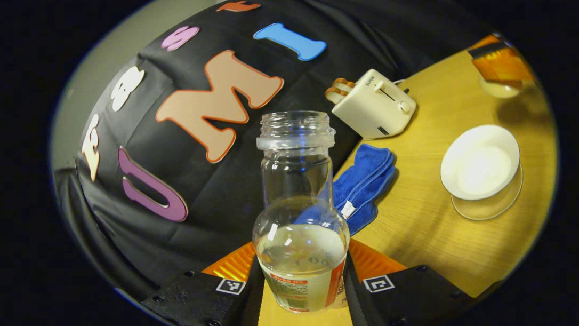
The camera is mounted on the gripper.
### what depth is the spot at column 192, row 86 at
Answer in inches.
approx. 17.3 in

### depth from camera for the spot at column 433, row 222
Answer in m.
approx. 0.133 m

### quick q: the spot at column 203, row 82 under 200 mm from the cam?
no

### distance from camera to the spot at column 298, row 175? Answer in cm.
approx. 8.4 cm

